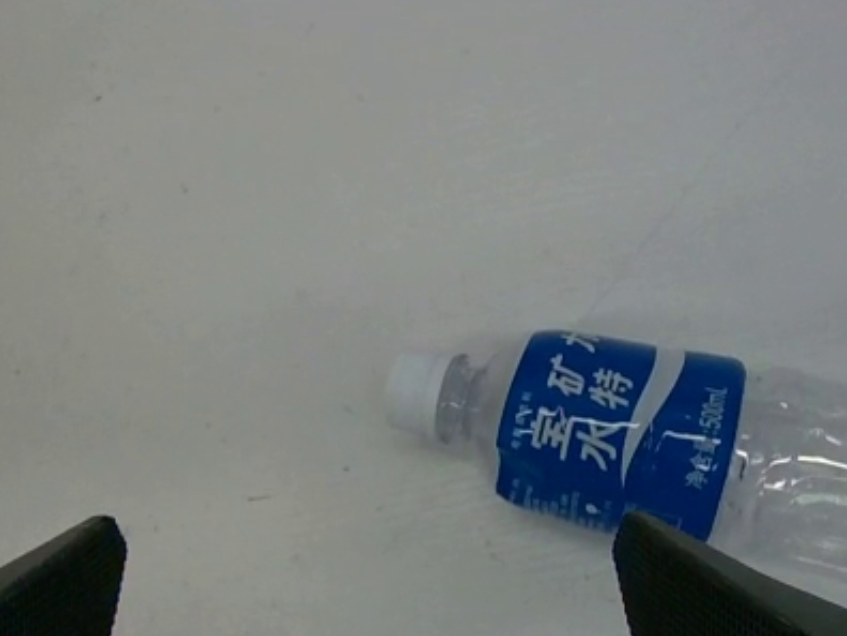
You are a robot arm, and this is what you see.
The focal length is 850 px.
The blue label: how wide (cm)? Approximately 6.9 cm.
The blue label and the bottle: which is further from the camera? The bottle, it's more distant.
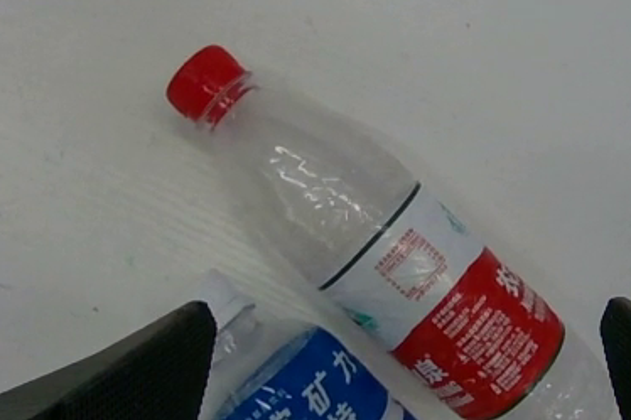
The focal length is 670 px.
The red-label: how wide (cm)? Approximately 5.1 cm.
